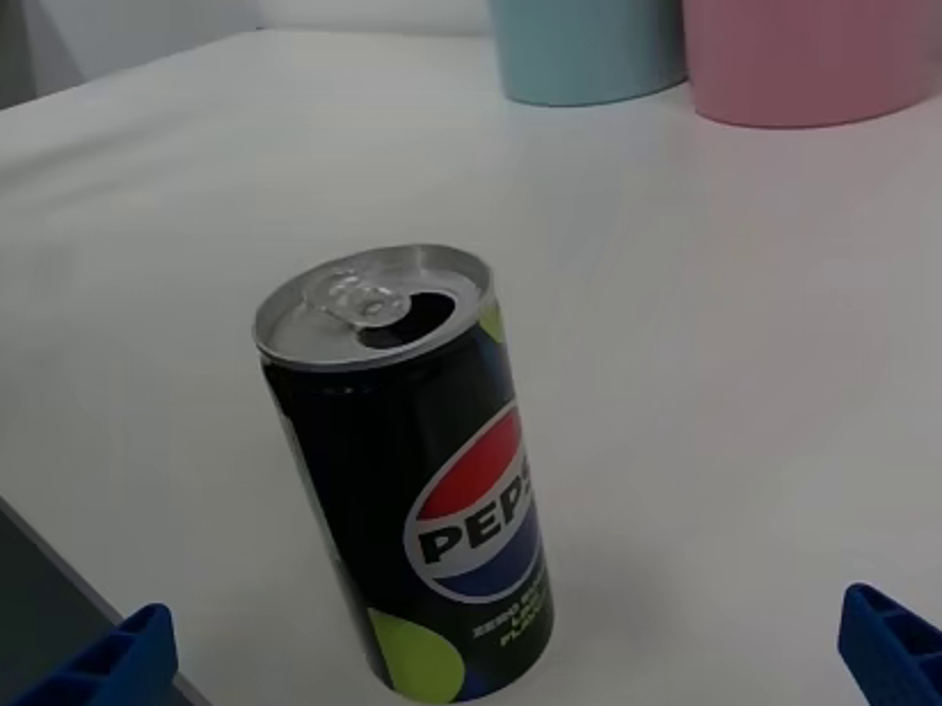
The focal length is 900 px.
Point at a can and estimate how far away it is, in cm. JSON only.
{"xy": [398, 403], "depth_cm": 17.5}
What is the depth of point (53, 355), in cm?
42.8
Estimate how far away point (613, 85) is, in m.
0.630
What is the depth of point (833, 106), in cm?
52.3
